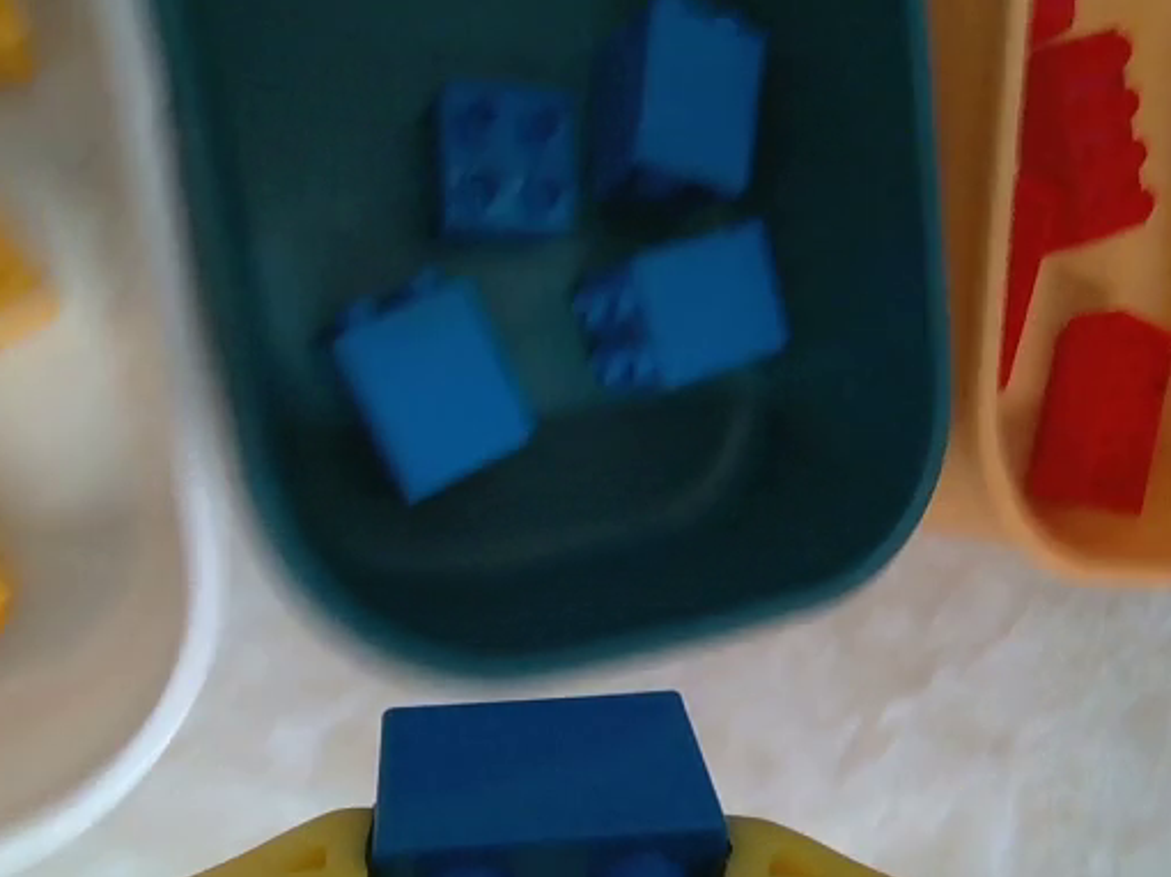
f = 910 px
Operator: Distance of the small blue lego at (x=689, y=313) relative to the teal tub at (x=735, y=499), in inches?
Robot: roughly 2.4 in
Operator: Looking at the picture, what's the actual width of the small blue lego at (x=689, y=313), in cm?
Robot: roughly 3.3 cm
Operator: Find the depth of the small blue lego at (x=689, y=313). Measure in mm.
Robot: roughly 221 mm
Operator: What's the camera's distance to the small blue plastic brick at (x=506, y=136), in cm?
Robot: roughly 21.2 cm
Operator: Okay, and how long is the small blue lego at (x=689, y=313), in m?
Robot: roughly 0.050 m
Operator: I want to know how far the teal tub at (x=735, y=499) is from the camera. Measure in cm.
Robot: roughly 25.9 cm
